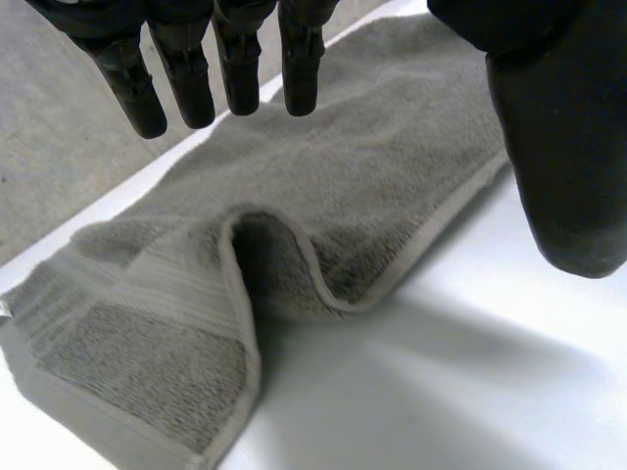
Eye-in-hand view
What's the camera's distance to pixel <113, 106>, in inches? Approx. 25.0 inches
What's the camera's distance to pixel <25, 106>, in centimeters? Approx. 56.9 centimeters
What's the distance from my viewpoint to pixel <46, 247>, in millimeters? Approx. 573 millimeters
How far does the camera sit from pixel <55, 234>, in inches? Approx. 23.8 inches
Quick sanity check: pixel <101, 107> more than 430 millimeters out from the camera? Yep
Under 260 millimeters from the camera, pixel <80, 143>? Nope
